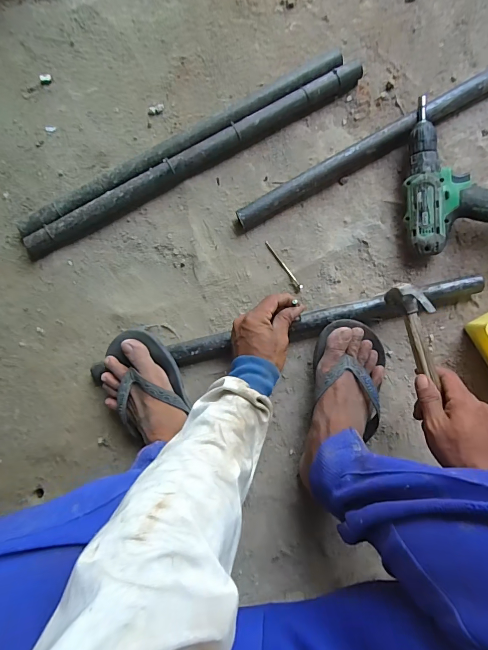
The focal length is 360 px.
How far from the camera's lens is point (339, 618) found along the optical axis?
328 mm

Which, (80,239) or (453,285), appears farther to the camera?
(80,239)

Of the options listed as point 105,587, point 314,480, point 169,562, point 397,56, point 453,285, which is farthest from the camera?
point 397,56

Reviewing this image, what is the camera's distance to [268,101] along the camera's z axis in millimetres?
564

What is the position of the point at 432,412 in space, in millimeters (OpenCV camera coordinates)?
(219, 101, 418)

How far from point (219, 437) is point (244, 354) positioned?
133 mm

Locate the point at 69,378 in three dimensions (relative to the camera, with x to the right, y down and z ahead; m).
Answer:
(-0.282, 0.085, 0.579)

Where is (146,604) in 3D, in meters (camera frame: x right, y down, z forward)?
(-0.058, 0.165, 0.214)

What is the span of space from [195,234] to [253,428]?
32.3 centimetres

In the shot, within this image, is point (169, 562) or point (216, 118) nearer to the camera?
point (169, 562)

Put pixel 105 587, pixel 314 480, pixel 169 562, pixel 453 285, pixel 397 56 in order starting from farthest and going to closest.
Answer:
pixel 397 56, pixel 453 285, pixel 314 480, pixel 169 562, pixel 105 587

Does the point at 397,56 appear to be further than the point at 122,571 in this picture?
Yes

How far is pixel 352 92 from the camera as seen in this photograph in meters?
0.59

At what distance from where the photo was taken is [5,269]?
1.955 ft

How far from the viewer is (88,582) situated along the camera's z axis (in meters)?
0.23

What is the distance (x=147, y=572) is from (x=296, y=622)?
19.5 cm

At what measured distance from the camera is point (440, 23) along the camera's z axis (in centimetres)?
58.4

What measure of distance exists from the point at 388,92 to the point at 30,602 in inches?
30.10

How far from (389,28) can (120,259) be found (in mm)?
586

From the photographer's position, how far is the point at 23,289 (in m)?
0.59

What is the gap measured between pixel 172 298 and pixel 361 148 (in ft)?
1.23

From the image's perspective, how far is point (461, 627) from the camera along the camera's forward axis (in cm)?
20.7

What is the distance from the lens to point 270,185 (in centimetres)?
58.7
